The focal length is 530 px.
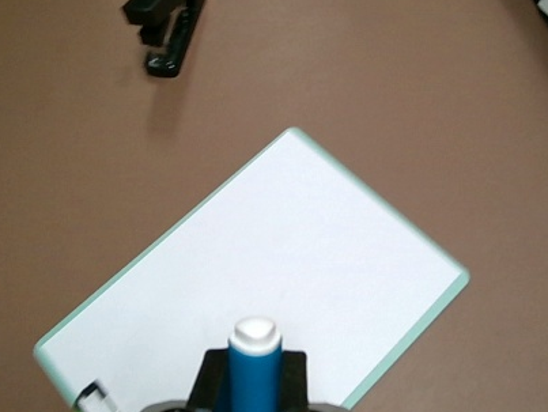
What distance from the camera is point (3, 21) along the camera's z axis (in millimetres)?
635

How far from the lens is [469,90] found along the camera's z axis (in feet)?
1.71

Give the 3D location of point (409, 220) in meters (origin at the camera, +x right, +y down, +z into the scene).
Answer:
(0.122, 0.013, 0.468)

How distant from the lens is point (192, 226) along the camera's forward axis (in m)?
0.49

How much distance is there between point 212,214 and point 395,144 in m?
0.19

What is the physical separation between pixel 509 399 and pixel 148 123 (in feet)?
1.36

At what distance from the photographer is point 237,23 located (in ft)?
1.94

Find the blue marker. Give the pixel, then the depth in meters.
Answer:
(253, 411), 0.150 meters

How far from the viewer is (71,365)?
0.45 m

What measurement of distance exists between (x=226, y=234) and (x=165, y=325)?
0.10m

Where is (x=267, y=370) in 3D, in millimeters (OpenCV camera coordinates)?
(-2, 46, 148)

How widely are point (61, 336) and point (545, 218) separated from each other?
1.426 feet

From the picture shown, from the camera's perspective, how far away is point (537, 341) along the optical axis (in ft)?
1.36

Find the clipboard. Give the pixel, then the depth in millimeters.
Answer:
(263,273), 462 millimeters

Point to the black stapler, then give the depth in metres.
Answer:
(167, 12), 0.532 metres

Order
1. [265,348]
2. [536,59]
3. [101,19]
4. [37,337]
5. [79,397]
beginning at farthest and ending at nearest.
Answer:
[101,19] > [536,59] > [37,337] > [79,397] > [265,348]

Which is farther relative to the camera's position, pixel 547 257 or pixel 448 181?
pixel 448 181

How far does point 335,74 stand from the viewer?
1.795 feet

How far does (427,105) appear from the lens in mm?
519

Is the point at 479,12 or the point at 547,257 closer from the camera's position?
the point at 547,257
